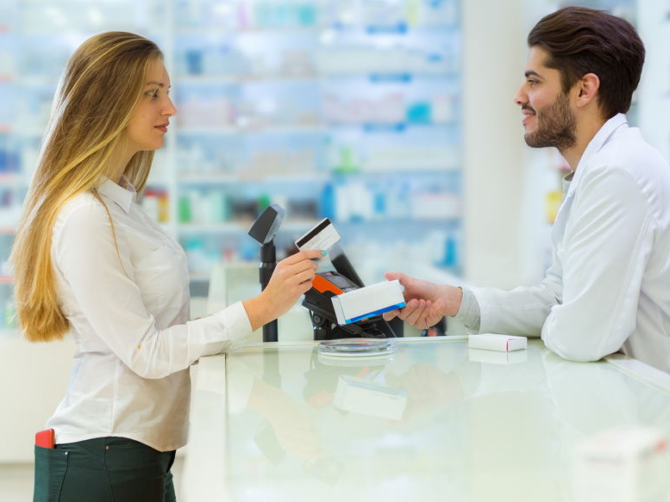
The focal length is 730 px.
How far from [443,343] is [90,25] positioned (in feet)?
13.6

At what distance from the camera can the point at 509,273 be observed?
5.51 meters

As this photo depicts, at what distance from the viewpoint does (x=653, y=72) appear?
12.6ft

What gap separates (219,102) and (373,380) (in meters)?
4.30

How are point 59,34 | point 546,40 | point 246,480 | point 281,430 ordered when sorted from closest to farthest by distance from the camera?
point 246,480 → point 281,430 → point 546,40 → point 59,34

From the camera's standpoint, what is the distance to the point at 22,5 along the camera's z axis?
4.92m

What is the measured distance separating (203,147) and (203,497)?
4.91 meters

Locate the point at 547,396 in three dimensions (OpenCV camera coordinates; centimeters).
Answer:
(35, 24, 117)

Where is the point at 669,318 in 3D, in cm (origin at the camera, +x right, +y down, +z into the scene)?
(71, 14, 150)

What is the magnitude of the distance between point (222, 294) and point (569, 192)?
1.16 meters

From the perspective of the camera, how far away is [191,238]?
5.54 metres

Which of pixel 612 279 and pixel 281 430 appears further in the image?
pixel 612 279

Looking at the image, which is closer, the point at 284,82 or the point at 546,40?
the point at 546,40

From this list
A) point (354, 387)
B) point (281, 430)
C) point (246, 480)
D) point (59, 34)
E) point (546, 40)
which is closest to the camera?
point (246, 480)

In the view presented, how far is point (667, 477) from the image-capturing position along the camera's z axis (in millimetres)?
793

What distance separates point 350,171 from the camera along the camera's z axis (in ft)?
17.9

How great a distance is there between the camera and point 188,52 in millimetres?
5268

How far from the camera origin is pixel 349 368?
1.45 metres

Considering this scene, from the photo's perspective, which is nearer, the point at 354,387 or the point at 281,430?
the point at 281,430

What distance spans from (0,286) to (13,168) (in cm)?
80

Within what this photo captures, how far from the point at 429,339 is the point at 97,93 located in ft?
3.00

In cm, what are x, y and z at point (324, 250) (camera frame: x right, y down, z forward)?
(-2, 0, 161)

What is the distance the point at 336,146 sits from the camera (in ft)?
18.0
